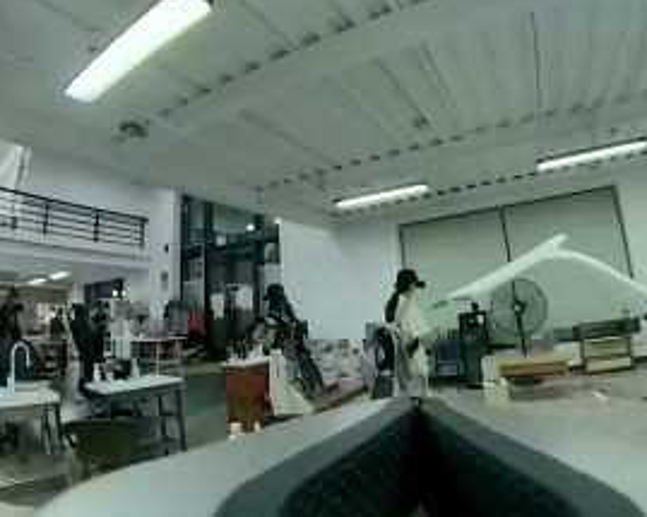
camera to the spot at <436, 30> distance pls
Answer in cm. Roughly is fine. roughly 171 centimetres
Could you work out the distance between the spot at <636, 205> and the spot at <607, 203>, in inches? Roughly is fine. roughly 17 inches
